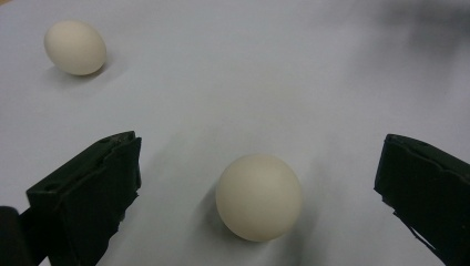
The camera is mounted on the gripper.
Operator: Judging by the image, how wide do you think the white ball at <258, 191> is in centimetres? Leave out the unit.
Robot: 3.7
Operator: Please report the distance between the lens and the white ball at <258, 191>. (in centimetres) Leave out the unit.
Robot: 9.6
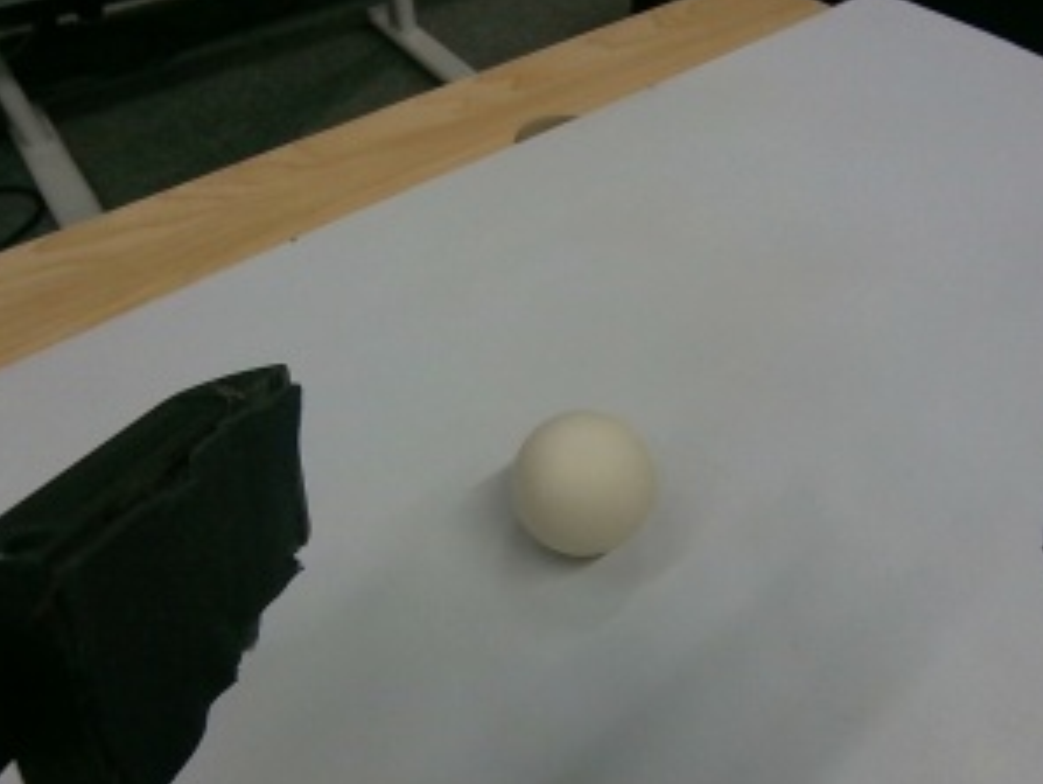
Operator: Judging by the image, how wide do you think the cream-white ball at <582, 467> is in centimetres? Leave out the unit.
Robot: 3.7
Operator: Please report the distance between the lens and the cream-white ball at <582, 467>. (in centimetres) Leave out the unit.
Robot: 19.6
